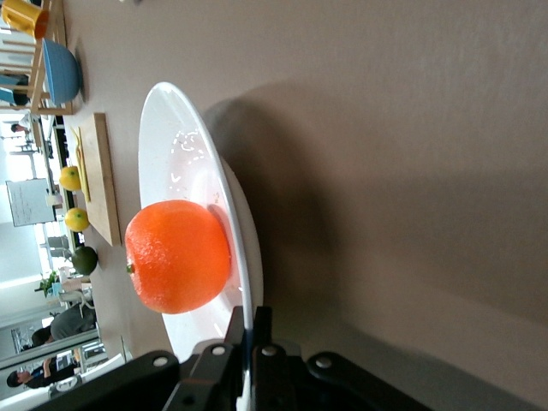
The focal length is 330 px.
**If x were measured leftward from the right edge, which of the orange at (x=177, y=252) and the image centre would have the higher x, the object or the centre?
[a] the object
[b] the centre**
a

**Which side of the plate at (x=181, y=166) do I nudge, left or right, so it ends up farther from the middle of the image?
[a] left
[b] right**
b

